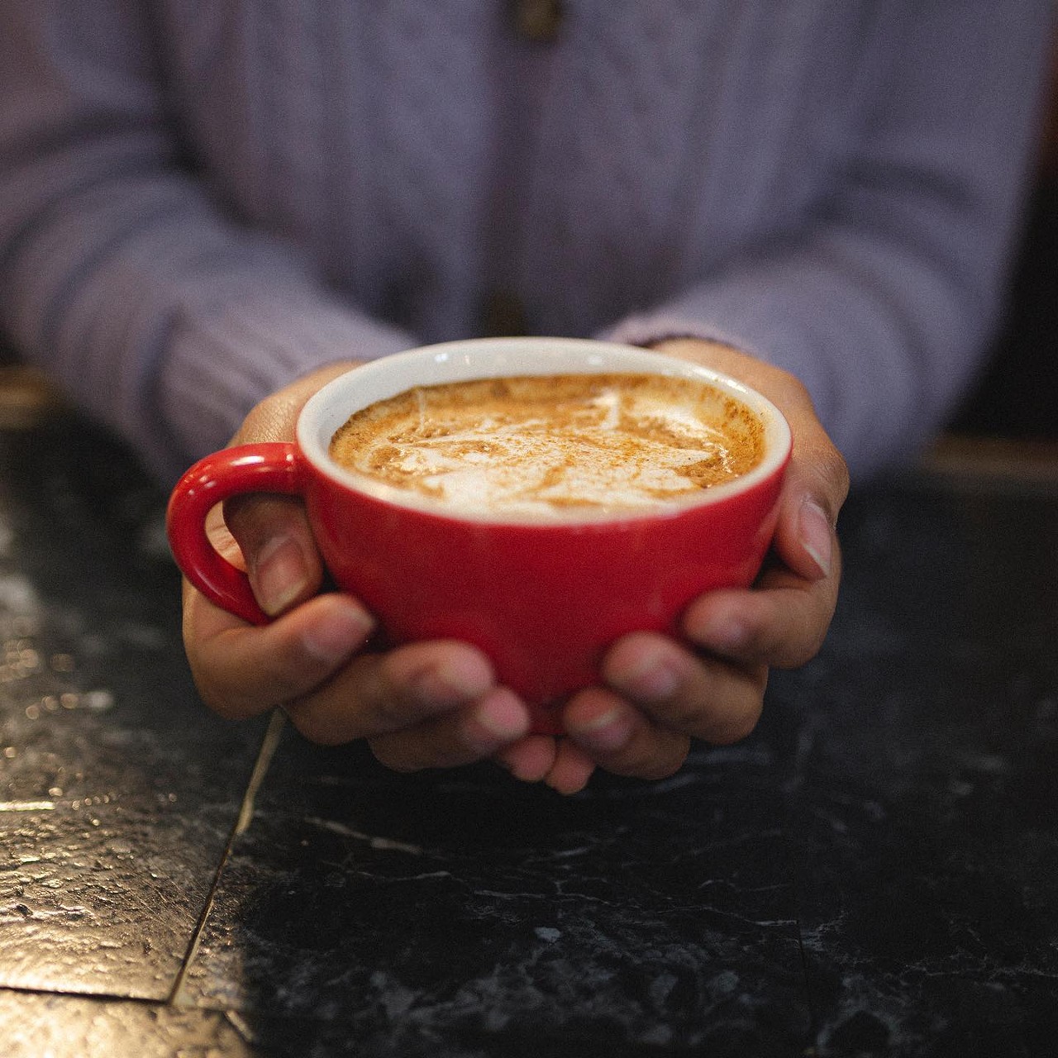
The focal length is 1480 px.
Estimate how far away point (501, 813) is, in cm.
35.2
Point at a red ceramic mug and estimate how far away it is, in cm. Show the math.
Position in the image: (493, 555)
Edge pixels: (172, 508), (764, 546)
Apparent size = √((764 − 172)² + (546 − 508)²) = 593 px
Actual size ≈ 12.3 cm
Distance from the camera = focal length × actual size / apparent size = 1480 × 12.3 / 593 = 30.7 cm
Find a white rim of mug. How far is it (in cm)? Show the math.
Position in the image: (517, 363)
Edge pixels: (302, 410), (788, 426)
Apparent size = √((788 − 302)² + (426 − 410)²) = 486 px
Actual size ≈ 11.9 cm
Distance from the camera = focal length × actual size / apparent size = 1480 × 11.9 / 486 = 36.2 cm
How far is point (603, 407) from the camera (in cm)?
37.6
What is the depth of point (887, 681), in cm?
40.9
